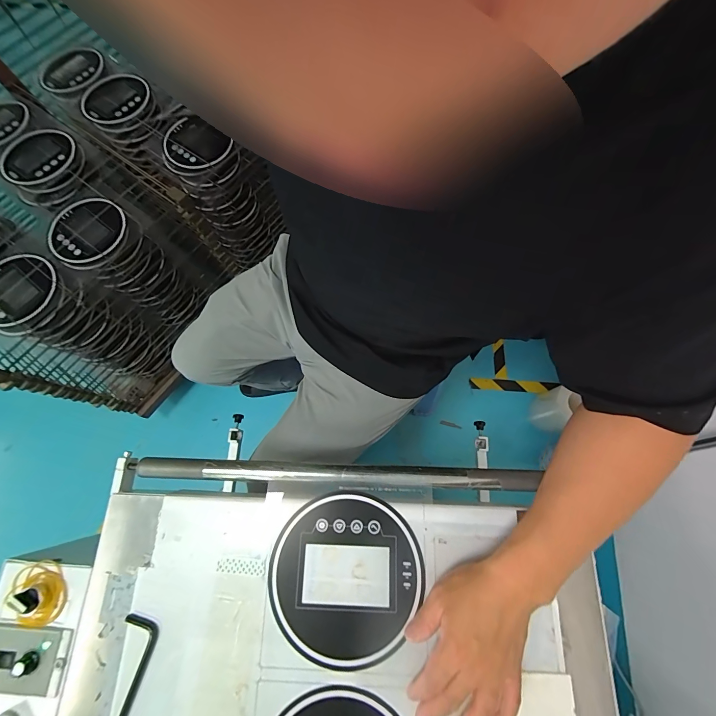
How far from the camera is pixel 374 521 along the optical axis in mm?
381

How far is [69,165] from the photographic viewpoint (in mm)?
755

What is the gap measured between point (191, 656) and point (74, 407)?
160.8 centimetres

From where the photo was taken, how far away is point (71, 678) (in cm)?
34.2

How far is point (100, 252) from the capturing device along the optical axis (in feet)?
2.298

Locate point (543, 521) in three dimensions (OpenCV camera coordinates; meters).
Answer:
(0.169, 0.149, 0.301)

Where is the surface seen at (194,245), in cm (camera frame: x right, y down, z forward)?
(-40.9, -28.2, 82.8)

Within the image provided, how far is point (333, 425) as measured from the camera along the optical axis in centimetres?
50.6

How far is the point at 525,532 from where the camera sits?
0.312m

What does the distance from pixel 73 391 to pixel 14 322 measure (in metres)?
0.196

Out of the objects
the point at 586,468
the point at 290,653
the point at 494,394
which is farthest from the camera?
the point at 494,394

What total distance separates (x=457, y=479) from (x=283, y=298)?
0.379m

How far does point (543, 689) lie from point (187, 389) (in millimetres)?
1146

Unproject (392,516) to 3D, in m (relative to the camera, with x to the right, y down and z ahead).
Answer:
(0.040, 0.183, 0.381)

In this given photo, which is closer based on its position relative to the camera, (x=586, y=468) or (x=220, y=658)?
(x=586, y=468)

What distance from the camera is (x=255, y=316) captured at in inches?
22.59

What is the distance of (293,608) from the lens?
14.08 inches

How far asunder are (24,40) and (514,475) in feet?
4.738

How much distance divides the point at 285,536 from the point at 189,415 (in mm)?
873

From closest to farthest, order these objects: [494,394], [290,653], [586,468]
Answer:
[586,468], [290,653], [494,394]

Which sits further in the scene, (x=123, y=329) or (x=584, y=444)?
(x=123, y=329)

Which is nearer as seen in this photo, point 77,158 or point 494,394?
point 77,158

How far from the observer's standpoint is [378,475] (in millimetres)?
397
